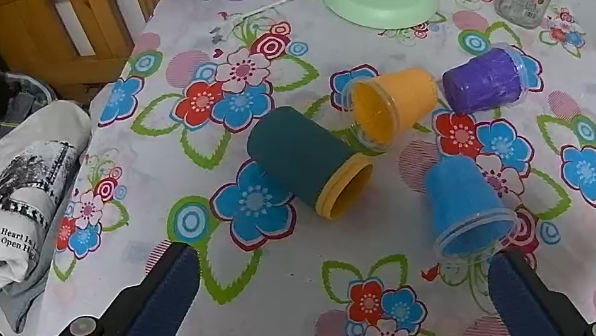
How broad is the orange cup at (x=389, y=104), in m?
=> 0.060 meters
